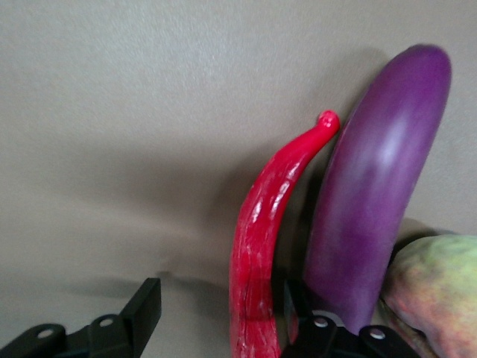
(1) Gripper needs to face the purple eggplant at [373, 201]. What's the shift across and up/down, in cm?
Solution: right 6.8, up 5.7
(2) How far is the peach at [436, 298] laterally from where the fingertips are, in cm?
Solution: right 9.9
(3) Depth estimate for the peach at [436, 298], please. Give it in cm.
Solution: 13.0
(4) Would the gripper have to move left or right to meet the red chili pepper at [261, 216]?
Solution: right
